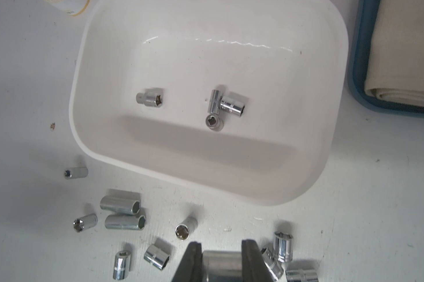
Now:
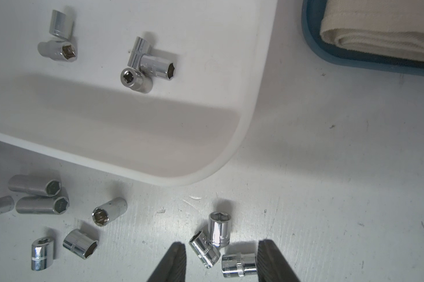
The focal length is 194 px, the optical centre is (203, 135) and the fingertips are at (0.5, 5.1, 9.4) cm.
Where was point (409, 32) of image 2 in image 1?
out of view
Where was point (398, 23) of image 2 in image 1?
out of view
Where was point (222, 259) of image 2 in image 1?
[286, 274]
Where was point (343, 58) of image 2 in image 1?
[384, 108]
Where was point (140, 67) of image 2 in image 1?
[218, 111]
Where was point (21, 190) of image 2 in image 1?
[110, 208]
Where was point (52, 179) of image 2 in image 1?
[136, 200]
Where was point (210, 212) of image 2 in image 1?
[272, 231]
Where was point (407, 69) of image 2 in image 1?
out of view
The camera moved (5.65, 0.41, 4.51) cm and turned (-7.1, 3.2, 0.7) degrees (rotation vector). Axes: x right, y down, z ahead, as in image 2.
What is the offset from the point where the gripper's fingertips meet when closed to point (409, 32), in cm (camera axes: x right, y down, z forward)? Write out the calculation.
Match in image 1: out of view, so can't triangulate
Estimated depth ≈ 12.3 cm
Right of the camera ≈ 13.1 cm
Down from the camera ≈ -6.2 cm
Offset = (right, down, depth) - fingertips = (13.1, -6.2, 12.3) - (0.5, 5.1, 9.4) = (12.6, -11.3, 2.9) cm
Would the fingertips close on that exact spot? no
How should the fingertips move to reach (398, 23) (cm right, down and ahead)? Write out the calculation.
Match in image 1: out of view, so can't triangulate
Estimated depth ≈ 12.0 cm
Right of the camera ≈ 12.1 cm
Down from the camera ≈ -6.5 cm
Offset = (right, down, depth) - fingertips = (12.1, -6.5, 12.0) - (0.5, 5.1, 9.4) = (11.6, -11.6, 2.6) cm
Would the fingertips close on that exact spot? no
